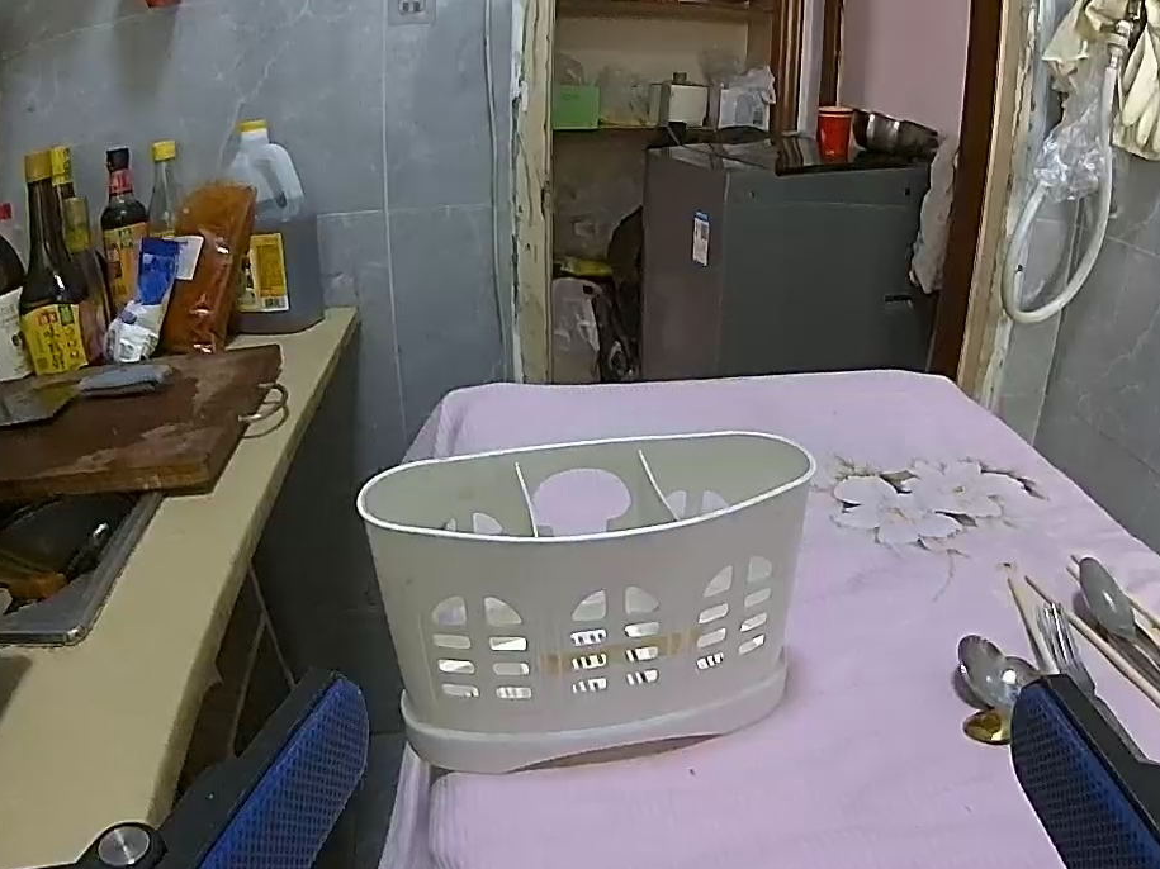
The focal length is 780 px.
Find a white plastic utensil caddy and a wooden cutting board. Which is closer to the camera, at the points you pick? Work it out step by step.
White plastic utensil caddy: pixel (544, 646), depth: about 29.7 cm
Wooden cutting board: pixel (178, 435), depth: about 51.4 cm
Depths: 29.7 < 51.4
Closer: white plastic utensil caddy
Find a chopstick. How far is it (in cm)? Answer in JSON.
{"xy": [1149, 617], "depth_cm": 42.5}
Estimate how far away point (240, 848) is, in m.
0.07
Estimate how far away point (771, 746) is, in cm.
34.7
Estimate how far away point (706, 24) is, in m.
2.10
